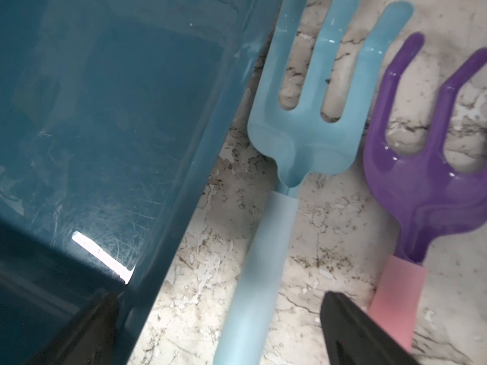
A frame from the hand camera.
**Which way must you shift to be aligned with the purple rake located at x=433, y=177: left or right?**
right

**In end-effector terms, how much left/right and up/down until the tool tip points at the pale blue fork located at x=299, y=127? No need to be exact.**
50 mm right, then 42 mm up

**How far forward along the tool axis does the purple rake located at x=433, y=177 sit relative to the gripper's fingertips? No need to be exact.**
59 mm

**Along the approach direction, how far is the pale blue fork located at x=299, y=127 past the fingertips? No need to be exact.**
80 mm

